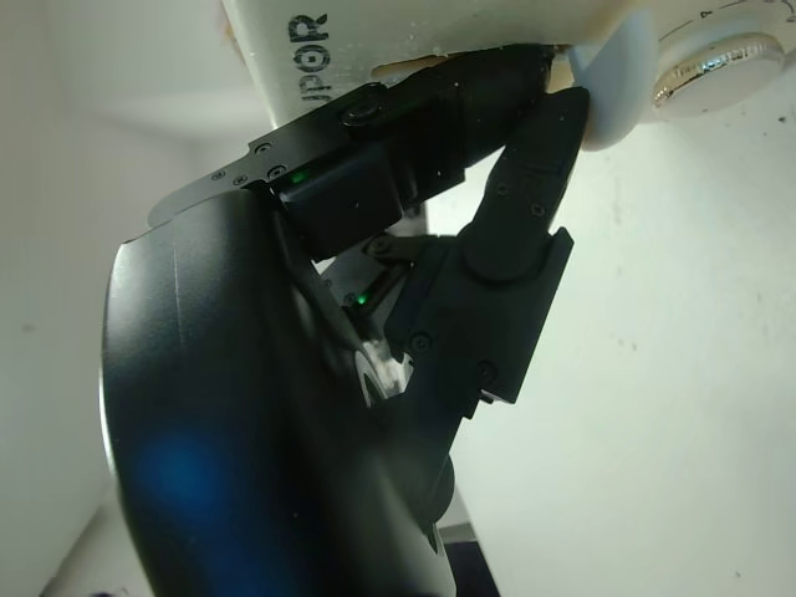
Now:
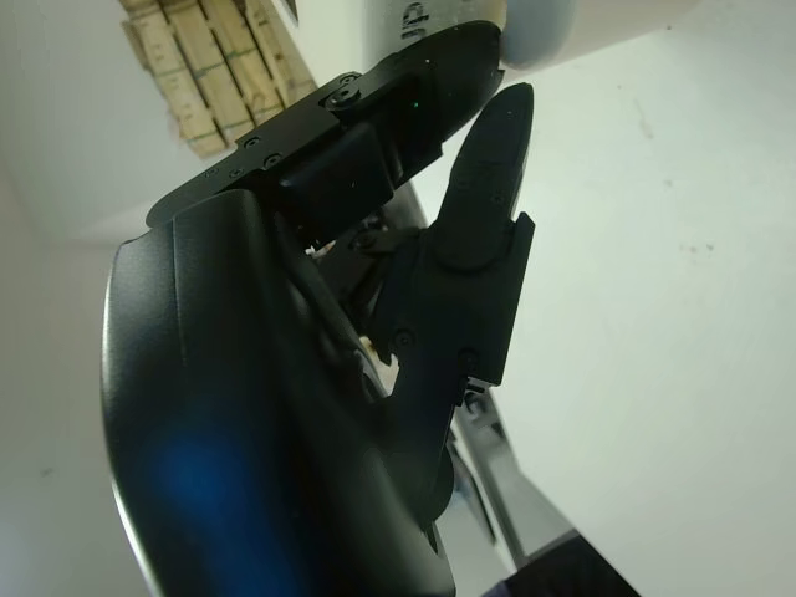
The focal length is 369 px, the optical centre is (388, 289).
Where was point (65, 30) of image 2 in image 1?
out of view
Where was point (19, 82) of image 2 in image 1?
out of view
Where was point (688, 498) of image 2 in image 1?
out of view
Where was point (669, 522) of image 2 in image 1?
out of view
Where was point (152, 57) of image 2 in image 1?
out of view
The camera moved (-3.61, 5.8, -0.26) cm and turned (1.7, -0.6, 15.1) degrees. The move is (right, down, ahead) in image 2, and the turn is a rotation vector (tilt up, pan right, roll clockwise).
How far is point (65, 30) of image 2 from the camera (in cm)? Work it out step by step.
In image 1: out of view, so can't triangulate
Estimated depth ≈ 205.1 cm
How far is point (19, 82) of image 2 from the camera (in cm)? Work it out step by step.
In image 1: out of view, so can't triangulate
Estimated depth ≈ 203.1 cm
